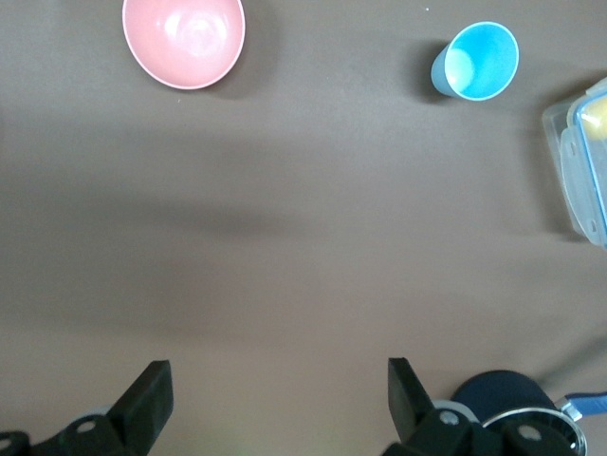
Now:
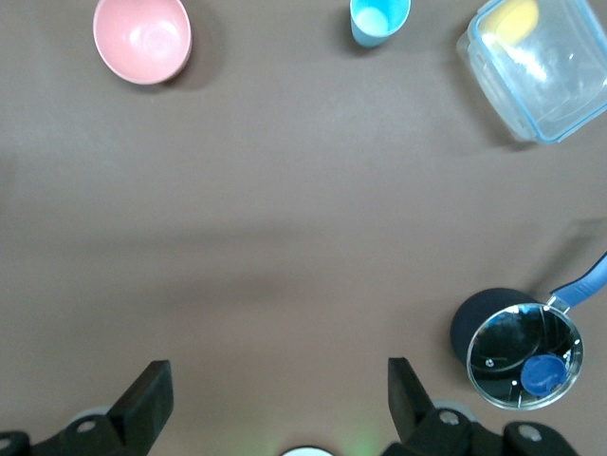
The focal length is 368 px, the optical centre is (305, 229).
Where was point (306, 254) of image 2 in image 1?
[321, 302]
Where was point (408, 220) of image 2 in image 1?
[437, 289]
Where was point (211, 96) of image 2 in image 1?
[251, 111]
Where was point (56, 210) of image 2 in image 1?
[46, 201]
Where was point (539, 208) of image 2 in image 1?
[575, 302]
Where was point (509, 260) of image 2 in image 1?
[529, 346]
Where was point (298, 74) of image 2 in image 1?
[356, 107]
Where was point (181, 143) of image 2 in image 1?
[205, 157]
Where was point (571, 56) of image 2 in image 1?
out of view
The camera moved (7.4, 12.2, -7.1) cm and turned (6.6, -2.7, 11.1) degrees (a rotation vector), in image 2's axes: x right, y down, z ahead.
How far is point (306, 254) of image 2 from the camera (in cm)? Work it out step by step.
Match in image 1: (321, 302)
Lens distortion: small
With the camera's turn undone = (321, 302) rotated by (-6.6, 2.7, -11.1) degrees = (358, 341)
Disparity in y = 341 - 254 = 87 px
Pixels from centre = 341 - 229 = 112 px
Depth = (focal length * move down - pixels from centre * move ahead) / disparity = (368 * 12.2 - 112 * (-7.1)) / 87 = (4489.6 - (-795.2)) / 87 = 5284.8 / 87 = 60.7 cm
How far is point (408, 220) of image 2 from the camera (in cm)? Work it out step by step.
Match in image 1: (437, 289)
Lens distortion: small
With the camera's turn undone = (437, 289) rotated by (-6.6, 2.7, -11.1) degrees = (474, 305)
Disparity in y = 305 - 220 = 85 px
Pixels from centre = 305 - 229 = 76 px
Depth = (focal length * move down - pixels from centre * move ahead) / disparity = (368 * 12.2 - 76 * (-7.1)) / 85 = (4489.6 - (-539.6)) / 85 = 5029.2 / 85 = 59.2 cm
